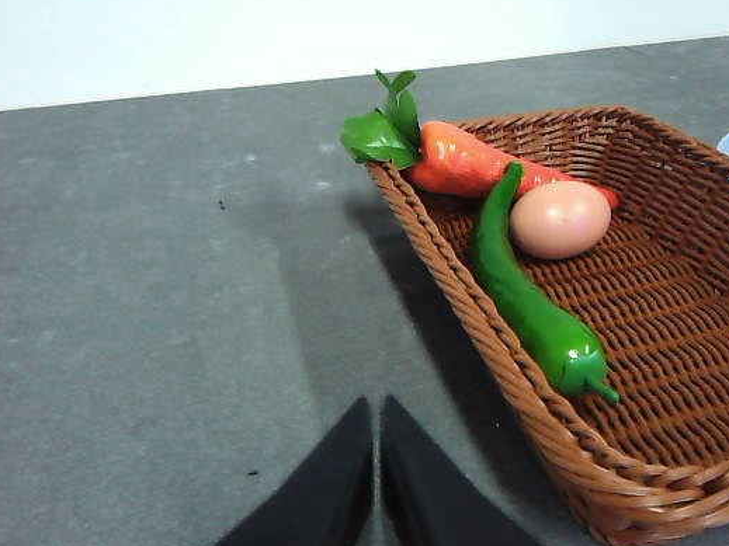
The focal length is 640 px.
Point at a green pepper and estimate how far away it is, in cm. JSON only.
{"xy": [565, 347], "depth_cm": 25.8}
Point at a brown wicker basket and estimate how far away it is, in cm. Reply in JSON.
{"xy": [695, 294], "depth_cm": 34.6}
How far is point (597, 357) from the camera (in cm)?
25.8
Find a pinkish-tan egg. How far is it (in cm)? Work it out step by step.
Position in the image: (558, 221)
Edge pixels: (510, 220), (608, 220)
Span in the image = 608 - 510 = 98 px
True span ≈ 5.4 cm
Distance = focal length · true span / span in the image = 640 · 5.4 / 98 = 35.3 cm
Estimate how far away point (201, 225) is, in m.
0.455
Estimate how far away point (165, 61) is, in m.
0.689
